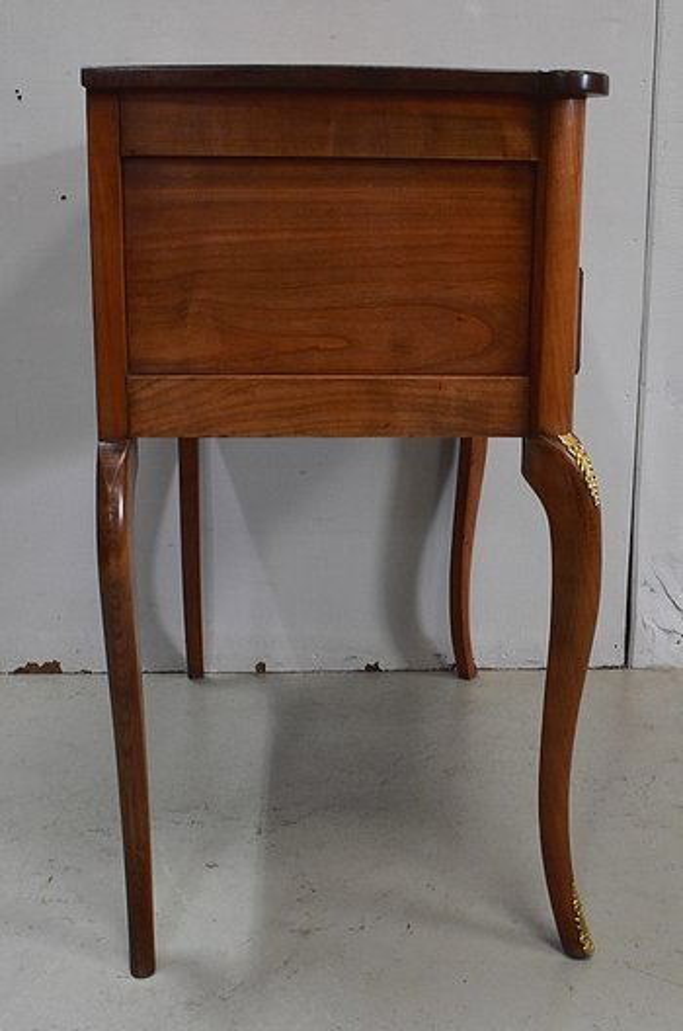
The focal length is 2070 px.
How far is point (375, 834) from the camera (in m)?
2.167
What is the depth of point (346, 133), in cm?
181.5
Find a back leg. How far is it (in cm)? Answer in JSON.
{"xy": [465, 549], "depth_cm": 259.5}
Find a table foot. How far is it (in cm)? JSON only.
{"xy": [125, 690], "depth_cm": 188.7}
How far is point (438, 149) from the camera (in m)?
1.822
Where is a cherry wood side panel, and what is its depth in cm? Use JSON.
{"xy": [328, 125], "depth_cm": 181.4}
